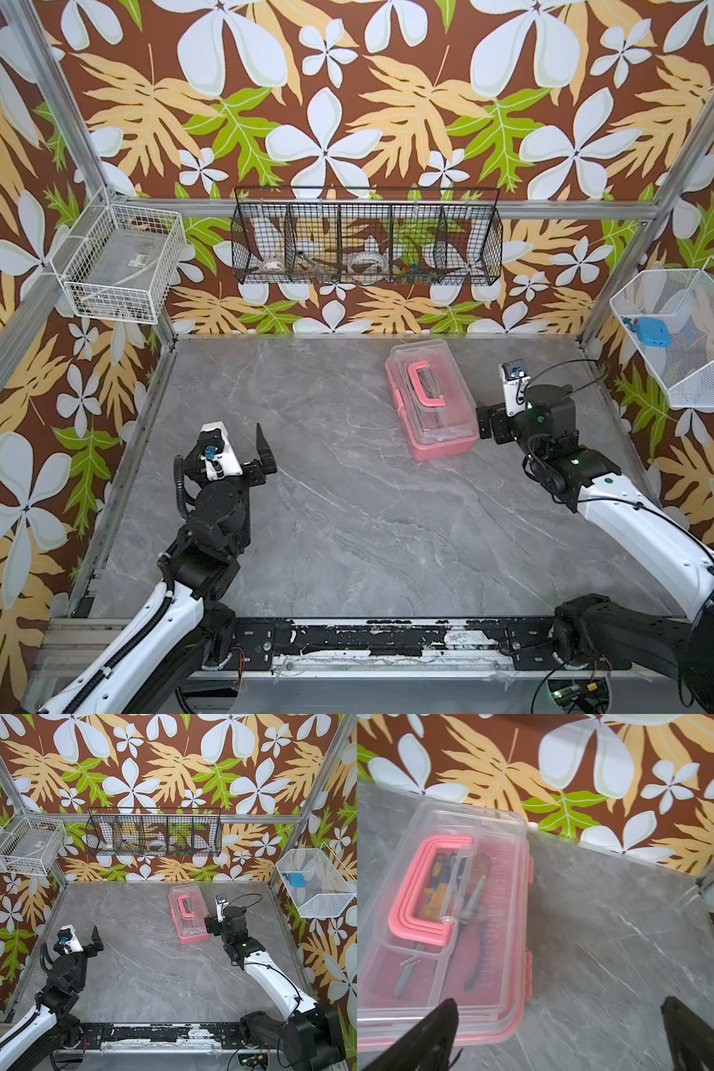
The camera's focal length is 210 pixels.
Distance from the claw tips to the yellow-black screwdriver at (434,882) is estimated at 7.8 in.
